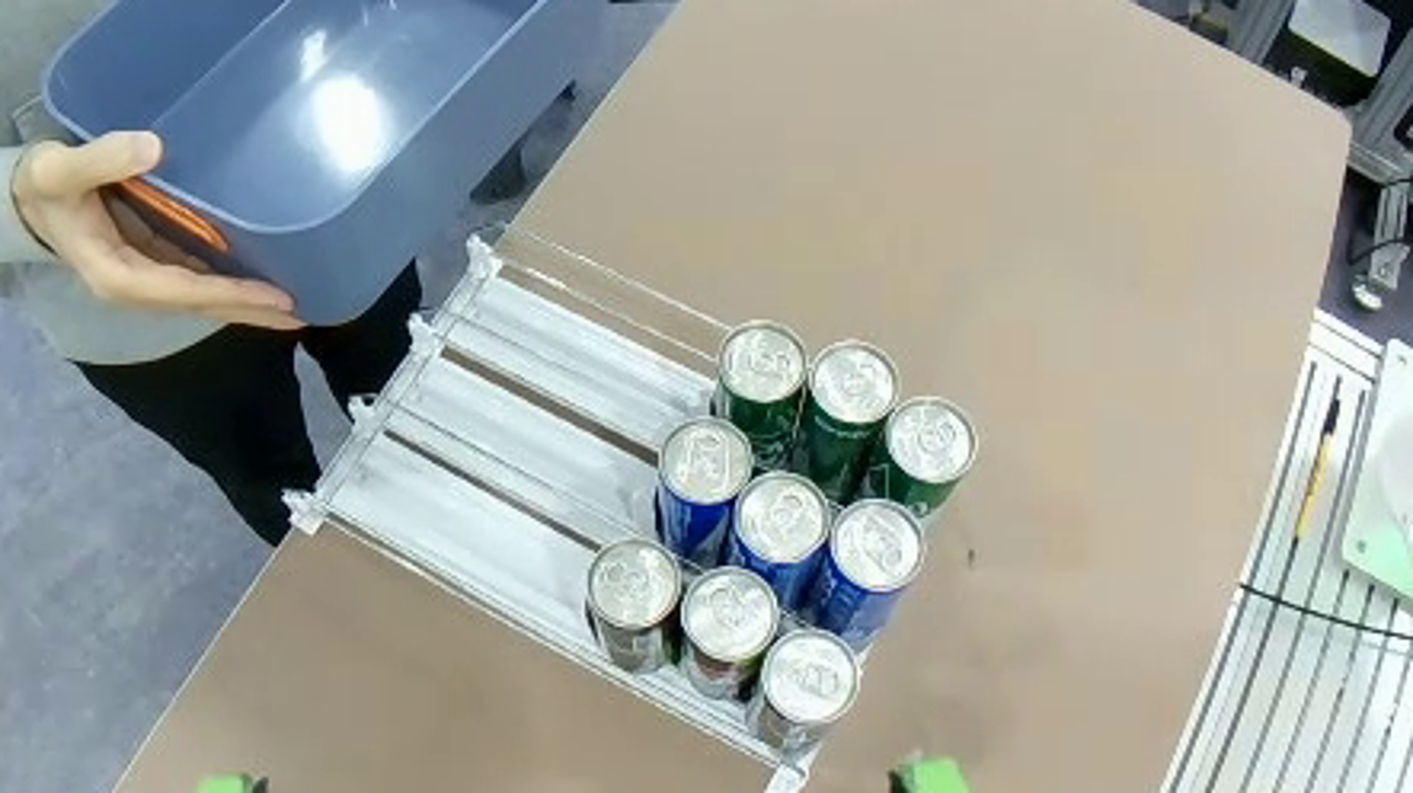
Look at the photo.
Prompt: Please work out how wide the cans is. Round it. Reply in plain English.
Response: Approximately 0.06 m.

Prompt: I want to know how far the cans is from the camera. Round it. Reply in plain English.
Response: It's 0.60 m away.

